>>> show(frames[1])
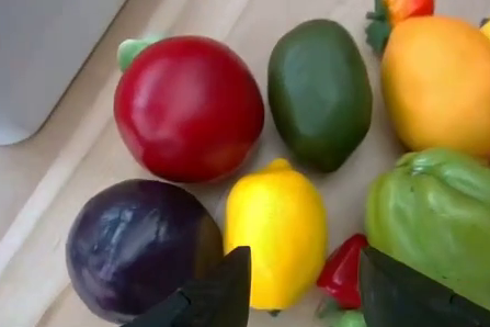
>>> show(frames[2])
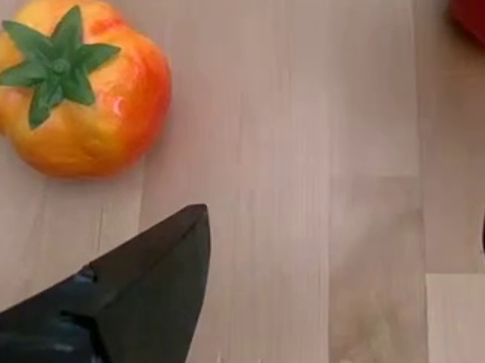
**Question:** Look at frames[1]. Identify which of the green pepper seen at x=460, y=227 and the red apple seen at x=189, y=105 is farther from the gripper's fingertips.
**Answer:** the red apple

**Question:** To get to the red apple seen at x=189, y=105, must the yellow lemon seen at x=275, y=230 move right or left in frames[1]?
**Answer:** left

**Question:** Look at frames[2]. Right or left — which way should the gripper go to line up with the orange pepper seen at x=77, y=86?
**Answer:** left

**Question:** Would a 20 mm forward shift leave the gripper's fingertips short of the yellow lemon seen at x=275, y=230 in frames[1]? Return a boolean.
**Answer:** true

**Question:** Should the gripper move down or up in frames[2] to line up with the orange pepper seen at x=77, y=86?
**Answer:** up

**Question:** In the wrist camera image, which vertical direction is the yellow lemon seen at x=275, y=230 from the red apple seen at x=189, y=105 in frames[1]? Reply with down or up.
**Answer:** down

